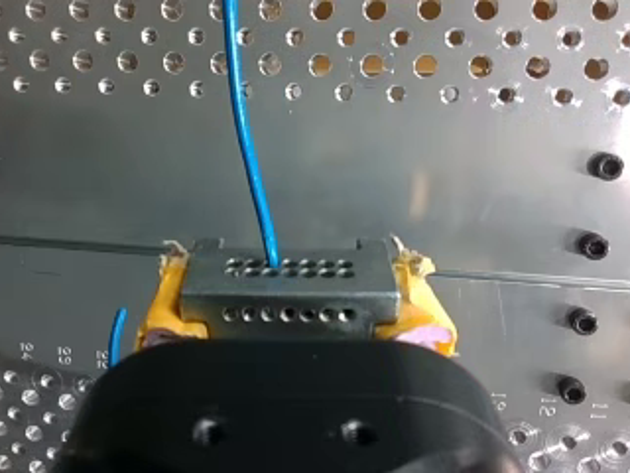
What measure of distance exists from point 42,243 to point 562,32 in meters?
0.23

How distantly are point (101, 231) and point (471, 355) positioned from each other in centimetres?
17.0

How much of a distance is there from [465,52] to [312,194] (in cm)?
7.9

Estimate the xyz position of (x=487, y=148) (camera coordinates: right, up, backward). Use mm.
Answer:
(66, 34, -230)

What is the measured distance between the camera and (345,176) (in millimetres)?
241

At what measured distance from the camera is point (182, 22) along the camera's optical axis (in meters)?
0.23

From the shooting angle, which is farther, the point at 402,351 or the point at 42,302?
the point at 42,302

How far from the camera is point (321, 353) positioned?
3.32 inches

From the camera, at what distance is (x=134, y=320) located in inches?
10.62

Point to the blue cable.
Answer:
(252, 148)

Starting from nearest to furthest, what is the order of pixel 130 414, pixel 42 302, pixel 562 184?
pixel 130 414, pixel 562 184, pixel 42 302

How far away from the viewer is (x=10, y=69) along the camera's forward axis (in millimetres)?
250

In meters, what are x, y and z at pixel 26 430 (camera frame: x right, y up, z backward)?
(-0.146, -0.098, -0.293)

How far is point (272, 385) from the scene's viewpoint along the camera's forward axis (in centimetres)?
7.9

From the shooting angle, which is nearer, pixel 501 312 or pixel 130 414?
pixel 130 414

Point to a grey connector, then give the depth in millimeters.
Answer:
(286, 300), 114 millimeters

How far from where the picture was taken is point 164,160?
0.25 metres

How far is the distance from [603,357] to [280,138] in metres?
0.16

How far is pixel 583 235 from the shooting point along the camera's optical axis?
23.3cm
